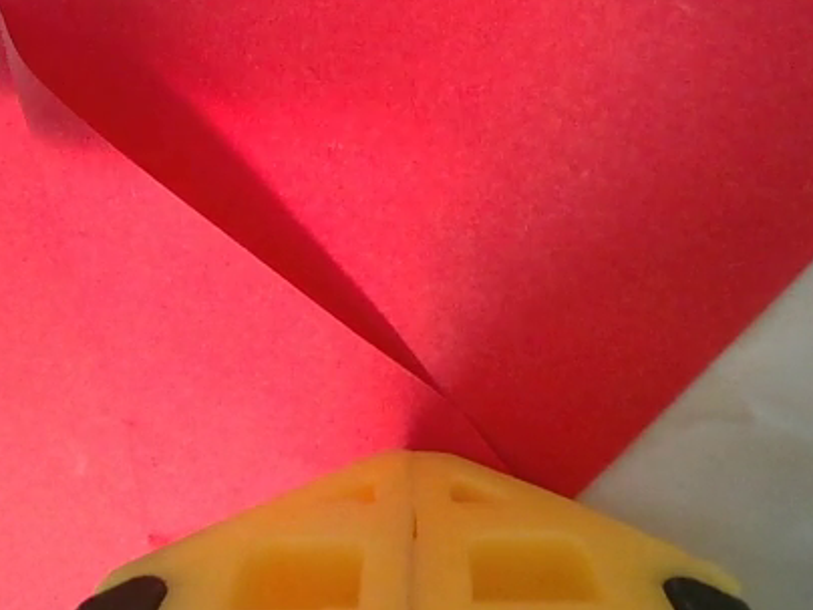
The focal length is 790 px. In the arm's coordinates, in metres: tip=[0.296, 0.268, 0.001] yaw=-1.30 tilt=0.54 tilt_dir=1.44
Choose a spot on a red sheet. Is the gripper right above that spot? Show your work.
Red sheet: at (578, 63)
Where the gripper would land: (422, 490)
Offset right in the picture: about 0.017 m
Offset up in the picture: about 0.051 m
Picture right, in the arm's axes = (cos(yaw), sin(yaw)) = (cos(-1.30), sin(-1.30)) = (0.267, -0.964)
Picture up, in the arm's axes = (-sin(yaw), cos(yaw)) = (0.964, 0.267)
Move = offset right * picture right + offset up * picture up = 0.017 * (0.267, -0.964) + 0.051 * (0.964, 0.267) = (0.054, -0.003) m
New position = tip + move = (0.296, 0.268) + (0.054, -0.003) = (0.350, 0.265) m
Length of the move = sqrt(0.054^2 + (-0.003)^2) = 0.054 m
Lined up (within 0.02 m)? 0.054 >= 0.02, so no
